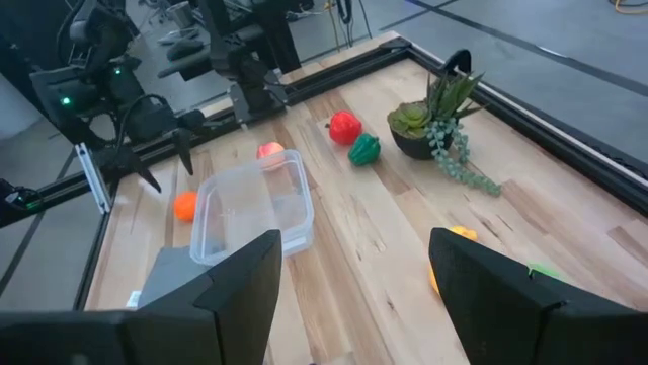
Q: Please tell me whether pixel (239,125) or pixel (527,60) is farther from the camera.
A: pixel (527,60)
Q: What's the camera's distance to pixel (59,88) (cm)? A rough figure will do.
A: 45
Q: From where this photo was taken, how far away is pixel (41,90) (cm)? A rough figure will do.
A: 45
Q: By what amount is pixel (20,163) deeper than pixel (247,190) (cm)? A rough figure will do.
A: 238
